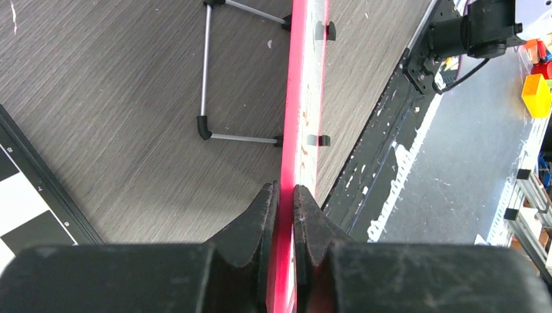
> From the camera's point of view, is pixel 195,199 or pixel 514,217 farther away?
pixel 514,217
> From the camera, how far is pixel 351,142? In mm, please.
about 482 millimeters
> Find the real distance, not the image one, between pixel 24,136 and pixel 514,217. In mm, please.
about 927 millimeters
